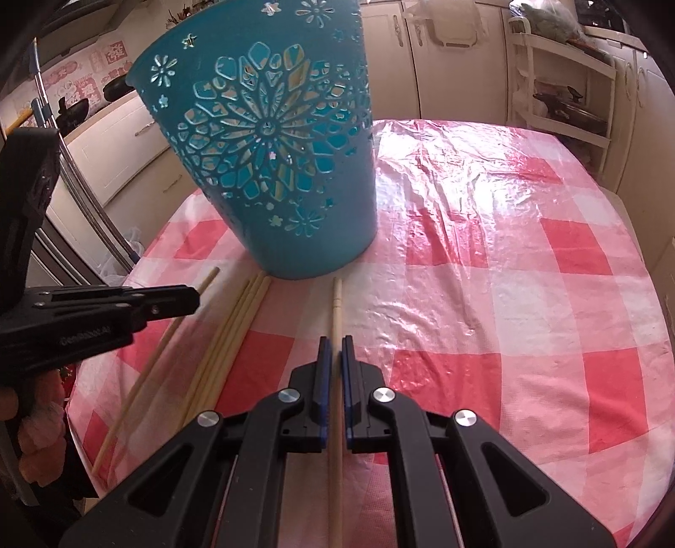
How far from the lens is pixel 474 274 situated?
13.9cm

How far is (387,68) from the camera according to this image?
73.4 cm

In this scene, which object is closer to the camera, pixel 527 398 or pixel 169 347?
pixel 527 398

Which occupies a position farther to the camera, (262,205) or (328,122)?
(262,205)

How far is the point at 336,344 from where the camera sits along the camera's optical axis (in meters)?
0.129

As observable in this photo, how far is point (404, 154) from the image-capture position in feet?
0.808

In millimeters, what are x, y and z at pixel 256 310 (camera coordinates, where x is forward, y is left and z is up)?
(160, 52, -18)

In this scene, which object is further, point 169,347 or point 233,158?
point 169,347

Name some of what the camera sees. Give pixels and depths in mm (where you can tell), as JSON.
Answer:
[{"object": "white shelf rack", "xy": [560, 84]}, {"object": "mop handle", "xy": [84, 202]}, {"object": "teal cut-out basket", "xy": [303, 235], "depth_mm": 139}]

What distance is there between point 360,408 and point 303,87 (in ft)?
0.388

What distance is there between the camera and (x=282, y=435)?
2.60 inches

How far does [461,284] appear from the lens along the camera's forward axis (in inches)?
5.42

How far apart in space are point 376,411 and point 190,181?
4.765 ft

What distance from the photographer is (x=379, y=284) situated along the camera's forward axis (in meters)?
0.152

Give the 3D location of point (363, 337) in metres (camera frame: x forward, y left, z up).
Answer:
(0.133, -0.014, -0.029)

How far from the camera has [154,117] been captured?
0.083 metres

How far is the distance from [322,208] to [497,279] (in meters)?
0.109

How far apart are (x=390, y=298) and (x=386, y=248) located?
41 millimetres
